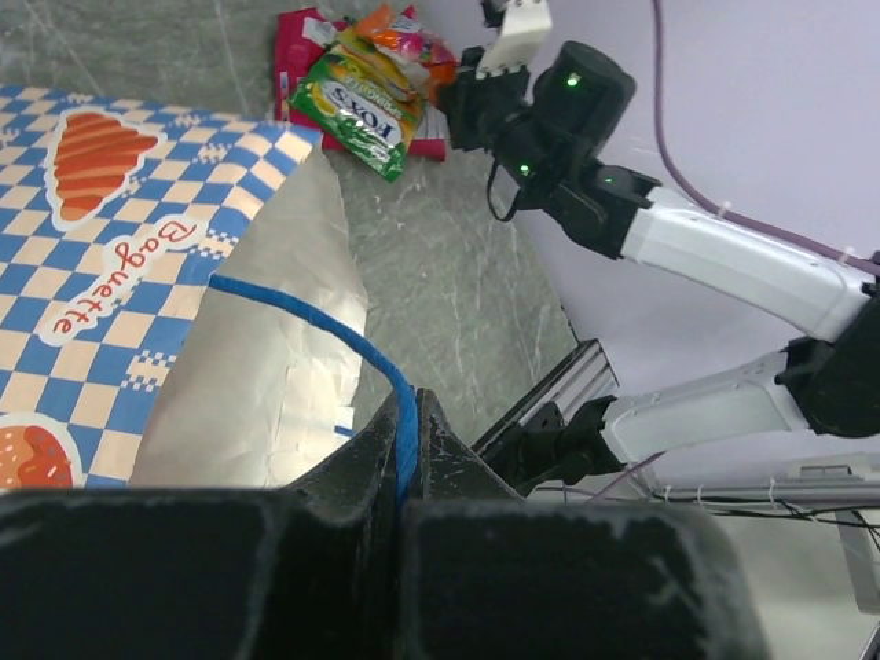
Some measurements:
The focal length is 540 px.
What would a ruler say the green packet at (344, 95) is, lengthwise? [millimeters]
129 millimeters
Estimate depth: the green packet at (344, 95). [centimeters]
57.4 centimeters
